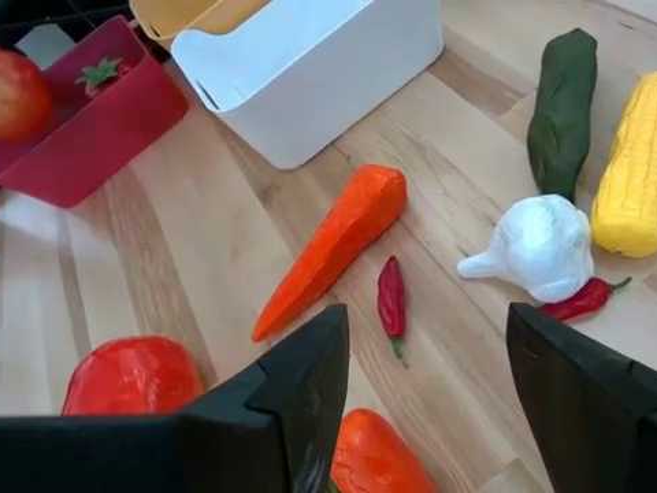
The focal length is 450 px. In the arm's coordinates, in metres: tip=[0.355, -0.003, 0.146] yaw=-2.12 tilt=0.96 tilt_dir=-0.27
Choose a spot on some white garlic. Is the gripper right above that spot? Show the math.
White garlic: at (537, 247)
Going straight down, the gripper lands at: (511, 425)
Offset right in the image ≈ 0.029 m
Offset up in the image ≈ 0.070 m
Image right, in the arm's axes = (cos(yaw), sin(yaw)) = (cos(-2.12), sin(-2.12)) = (-0.522, -0.853)
Image up, in the arm's axes = (-sin(yaw), cos(yaw)) = (0.853, -0.522)
Move = offset right * image right + offset up * image up = 0.029 * (-0.522, -0.853) + 0.070 * (0.853, -0.522) = (0.045, -0.061) m
New position = tip + move = (0.355, -0.003) + (0.045, -0.061) = (0.400, -0.064) m
Length of the move = sqrt(0.045^2 + (-0.061)^2) = 0.076 m
Lined up (within 0.02 m)? 0.076 >= 0.02, so no
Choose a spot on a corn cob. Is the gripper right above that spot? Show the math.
Corn cob: at (641, 163)
Going straight down, the gripper lands at: (511, 425)
Offset right in the image ≈ 0.088 m
Offset up in the image ≈ 0.118 m
Image right, in the arm's axes = (cos(yaw), sin(yaw)) = (cos(-2.12), sin(-2.12)) = (-0.522, -0.853)
Image up, in the arm's axes = (-sin(yaw), cos(yaw)) = (0.853, -0.522)
Move = offset right * image right + offset up * image up = 0.088 * (-0.522, -0.853) + 0.118 * (0.853, -0.522) = (0.055, -0.137) m
New position = tip + move = (0.355, -0.003) + (0.055, -0.137) = (0.410, -0.140) m
Length of the move = sqrt(0.055^2 + (-0.137)^2) = 0.148 m
Lined up (within 0.02 m)? 0.148 >= 0.02, so no
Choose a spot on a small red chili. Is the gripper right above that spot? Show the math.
Small red chili: at (390, 296)
Going straight down, the gripper lands at: (511, 425)
Offset right in the image ≈ -0.061 m
Offset up in the image ≈ 0.076 m
Image right, in the arm's axes = (cos(yaw), sin(yaw)) = (cos(-2.12), sin(-2.12)) = (-0.522, -0.853)
Image up, in the arm's axes = (-sin(yaw), cos(yaw)) = (0.853, -0.522)
Move = offset right * image right + offset up * image up = -0.061 * (-0.522, -0.853) + 0.076 * (0.853, -0.522) = (0.097, 0.012) m
New position = tip + move = (0.355, -0.003) + (0.097, 0.012) = (0.452, 0.009) m
Length of the move = sqrt(0.097^2 + 0.012^2) = 0.098 m
Lined up (within 0.02 m)? 0.098 >= 0.02, so no
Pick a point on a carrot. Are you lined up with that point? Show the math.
Carrot: at (333, 247)
Going straight down, the gripper lands at: (511, 425)
Offset right in the image ≈ -0.095 m
Offset up in the image ≈ 0.112 m
Image right, in the arm's axes = (cos(yaw), sin(yaw)) = (cos(-2.12), sin(-2.12)) = (-0.522, -0.853)
Image up, in the arm's axes = (-sin(yaw), cos(yaw)) = (0.853, -0.522)
Move = offset right * image right + offset up * image up = -0.095 * (-0.522, -0.853) + 0.112 * (0.853, -0.522) = (0.145, 0.023) m
New position = tip + move = (0.355, -0.003) + (0.145, 0.023) = (0.500, 0.020) m
Length of the move = sqrt(0.145^2 + 0.023^2) = 0.147 m
Lined up (within 0.02 m)? 0.147 >= 0.02, so no
